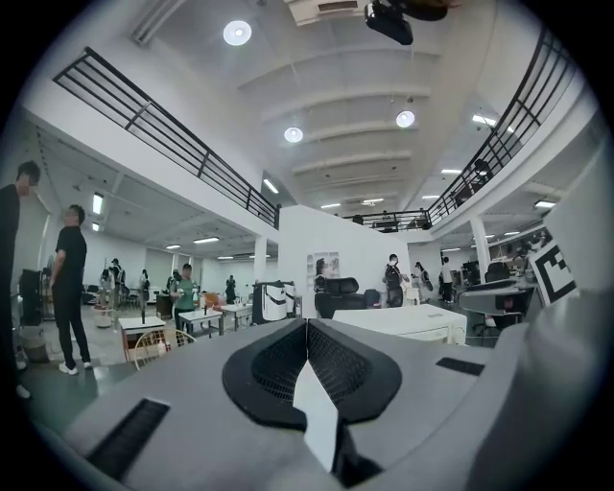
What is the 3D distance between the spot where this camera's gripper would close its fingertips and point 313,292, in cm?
422.7

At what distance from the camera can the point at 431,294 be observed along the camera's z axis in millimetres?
5393

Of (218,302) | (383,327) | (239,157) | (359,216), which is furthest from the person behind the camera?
(359,216)

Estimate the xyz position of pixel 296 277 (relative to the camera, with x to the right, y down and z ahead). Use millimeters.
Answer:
(-322, 979, 4410)

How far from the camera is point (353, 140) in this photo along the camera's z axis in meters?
5.13

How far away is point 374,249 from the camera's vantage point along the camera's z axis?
4.12 m

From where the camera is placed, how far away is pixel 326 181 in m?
7.53

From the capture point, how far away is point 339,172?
6839 millimetres

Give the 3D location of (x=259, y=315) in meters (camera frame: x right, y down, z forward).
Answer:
(-1.112, 1.609, 3.097)

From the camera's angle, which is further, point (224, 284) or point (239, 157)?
point (224, 284)

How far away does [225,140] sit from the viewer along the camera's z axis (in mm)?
2993

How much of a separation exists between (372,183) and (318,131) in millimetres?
4311

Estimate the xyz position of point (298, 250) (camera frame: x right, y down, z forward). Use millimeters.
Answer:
(-274, 152, 4639)

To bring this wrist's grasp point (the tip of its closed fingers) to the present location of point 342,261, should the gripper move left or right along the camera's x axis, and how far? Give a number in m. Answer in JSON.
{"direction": "right", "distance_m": 1.012}

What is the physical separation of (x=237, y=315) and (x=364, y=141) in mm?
7599

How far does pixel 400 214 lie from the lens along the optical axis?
5772mm

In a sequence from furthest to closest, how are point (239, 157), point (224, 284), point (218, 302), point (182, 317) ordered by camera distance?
point (224, 284)
point (218, 302)
point (239, 157)
point (182, 317)

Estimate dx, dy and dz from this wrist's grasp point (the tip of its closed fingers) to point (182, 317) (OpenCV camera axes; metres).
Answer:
(-2.140, 1.180, 1.764)

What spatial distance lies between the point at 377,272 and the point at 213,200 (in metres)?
4.50

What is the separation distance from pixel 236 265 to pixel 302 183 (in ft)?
18.90

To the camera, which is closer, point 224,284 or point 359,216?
point 359,216

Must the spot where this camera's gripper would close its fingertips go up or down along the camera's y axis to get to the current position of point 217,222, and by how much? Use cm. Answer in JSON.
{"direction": "up", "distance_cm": 69.1}

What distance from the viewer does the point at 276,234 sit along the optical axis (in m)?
4.97

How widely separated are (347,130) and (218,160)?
4708 millimetres

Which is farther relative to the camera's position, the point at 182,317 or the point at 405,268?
the point at 405,268

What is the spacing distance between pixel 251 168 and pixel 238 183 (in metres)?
1.07

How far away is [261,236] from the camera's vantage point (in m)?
4.13
